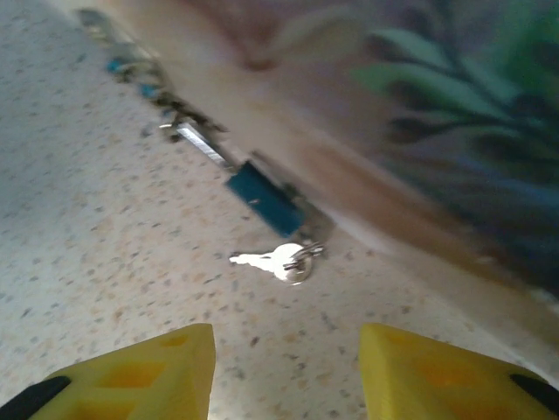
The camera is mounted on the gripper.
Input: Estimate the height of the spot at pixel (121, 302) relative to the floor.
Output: Approximately 0.0 cm
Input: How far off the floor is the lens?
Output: Approximately 11.7 cm
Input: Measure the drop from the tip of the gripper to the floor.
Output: Approximately 2.1 cm
